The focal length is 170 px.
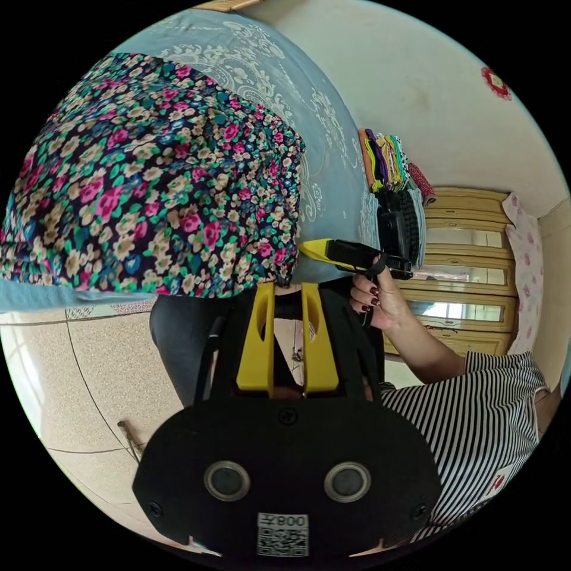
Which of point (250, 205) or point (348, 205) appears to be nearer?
point (250, 205)

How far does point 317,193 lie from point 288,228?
0.637 ft

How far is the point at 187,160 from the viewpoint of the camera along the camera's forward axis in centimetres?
9.1

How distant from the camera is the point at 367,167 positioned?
0.701m

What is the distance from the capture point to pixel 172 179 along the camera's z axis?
84 mm

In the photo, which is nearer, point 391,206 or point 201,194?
point 201,194

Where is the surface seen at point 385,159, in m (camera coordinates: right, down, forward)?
(0.506, -0.696, 0.632)

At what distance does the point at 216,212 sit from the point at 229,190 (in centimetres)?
3.0

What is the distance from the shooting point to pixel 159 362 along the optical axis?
21.95 inches

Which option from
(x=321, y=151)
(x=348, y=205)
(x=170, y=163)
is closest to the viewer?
(x=170, y=163)

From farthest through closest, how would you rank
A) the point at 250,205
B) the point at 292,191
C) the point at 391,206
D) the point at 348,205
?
the point at 391,206, the point at 348,205, the point at 292,191, the point at 250,205

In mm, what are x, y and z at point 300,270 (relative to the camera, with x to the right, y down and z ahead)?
(20, -36, 286)

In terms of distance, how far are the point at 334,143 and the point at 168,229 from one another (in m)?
0.566

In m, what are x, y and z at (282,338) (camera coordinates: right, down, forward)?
(-0.045, 0.330, 1.155)

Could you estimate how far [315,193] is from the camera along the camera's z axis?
0.998 ft

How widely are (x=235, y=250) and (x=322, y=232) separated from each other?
23.3 cm

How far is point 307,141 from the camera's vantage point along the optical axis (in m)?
0.278

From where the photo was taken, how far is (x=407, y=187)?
681mm

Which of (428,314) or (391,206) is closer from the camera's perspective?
(391,206)

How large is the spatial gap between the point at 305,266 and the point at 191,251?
0.689 feet

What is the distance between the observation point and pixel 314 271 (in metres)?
0.318

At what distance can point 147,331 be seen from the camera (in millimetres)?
522

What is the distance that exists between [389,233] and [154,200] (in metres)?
0.852
